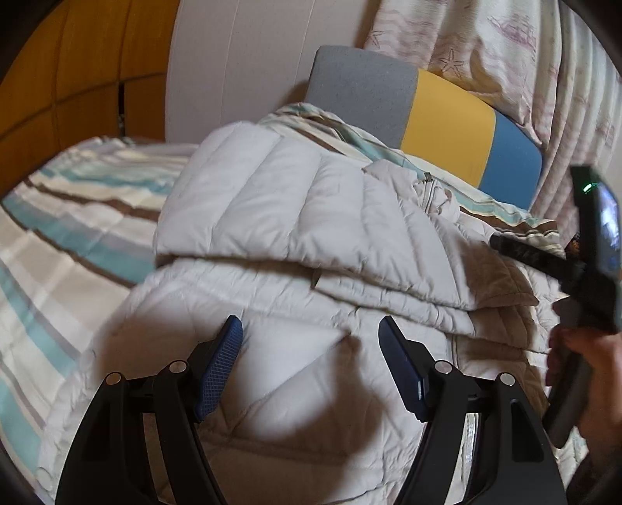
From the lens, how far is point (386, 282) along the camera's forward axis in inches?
5.89

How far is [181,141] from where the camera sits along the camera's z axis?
1216 mm

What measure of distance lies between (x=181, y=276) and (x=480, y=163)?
1.04 meters

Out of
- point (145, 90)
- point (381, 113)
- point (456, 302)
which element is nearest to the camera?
point (456, 302)

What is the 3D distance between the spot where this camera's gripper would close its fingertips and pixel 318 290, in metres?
0.03

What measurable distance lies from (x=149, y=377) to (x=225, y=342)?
0.122 ft

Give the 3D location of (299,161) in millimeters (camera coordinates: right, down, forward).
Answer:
(-10, -82, 188)

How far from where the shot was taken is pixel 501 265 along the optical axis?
17.5 cm

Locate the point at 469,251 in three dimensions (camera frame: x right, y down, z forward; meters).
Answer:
(0.151, -0.008, 0.196)

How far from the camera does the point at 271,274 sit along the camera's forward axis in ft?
0.49

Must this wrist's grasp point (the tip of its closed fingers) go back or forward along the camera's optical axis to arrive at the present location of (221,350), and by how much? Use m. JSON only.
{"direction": "back", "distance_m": 0.042}

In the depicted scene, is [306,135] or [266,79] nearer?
[306,135]

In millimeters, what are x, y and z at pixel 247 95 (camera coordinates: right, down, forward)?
(-327, -843, 1000)

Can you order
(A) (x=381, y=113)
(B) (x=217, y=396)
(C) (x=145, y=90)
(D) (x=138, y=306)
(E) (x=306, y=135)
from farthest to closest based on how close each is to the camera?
(C) (x=145, y=90) → (A) (x=381, y=113) → (E) (x=306, y=135) → (D) (x=138, y=306) → (B) (x=217, y=396)

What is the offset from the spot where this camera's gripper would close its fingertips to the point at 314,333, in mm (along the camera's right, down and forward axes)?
(2, 8, 5)

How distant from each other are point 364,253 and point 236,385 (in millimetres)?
105

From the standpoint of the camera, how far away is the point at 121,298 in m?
0.14

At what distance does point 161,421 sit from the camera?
47 millimetres

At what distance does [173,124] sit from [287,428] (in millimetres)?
1637

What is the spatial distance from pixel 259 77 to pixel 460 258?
1.23 meters

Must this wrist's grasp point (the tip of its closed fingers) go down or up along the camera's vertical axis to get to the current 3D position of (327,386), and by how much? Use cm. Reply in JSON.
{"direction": "down", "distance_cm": 3.2}

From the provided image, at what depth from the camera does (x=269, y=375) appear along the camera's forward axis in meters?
0.11

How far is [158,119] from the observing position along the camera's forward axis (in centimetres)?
105.5

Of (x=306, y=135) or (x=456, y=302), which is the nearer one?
(x=456, y=302)

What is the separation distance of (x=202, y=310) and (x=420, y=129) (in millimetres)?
889

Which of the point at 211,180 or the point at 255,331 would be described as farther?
the point at 211,180

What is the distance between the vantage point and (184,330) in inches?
4.58
